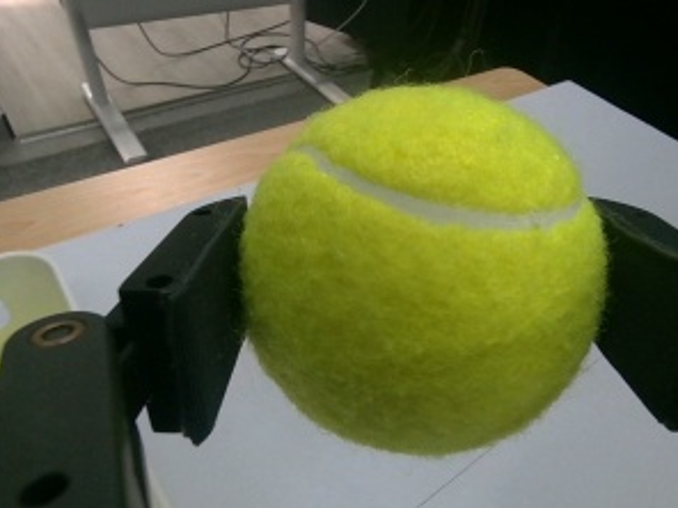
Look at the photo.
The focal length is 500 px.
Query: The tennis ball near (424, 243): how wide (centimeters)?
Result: 6.8 centimetres
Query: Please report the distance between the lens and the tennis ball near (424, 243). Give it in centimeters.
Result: 7.5 centimetres
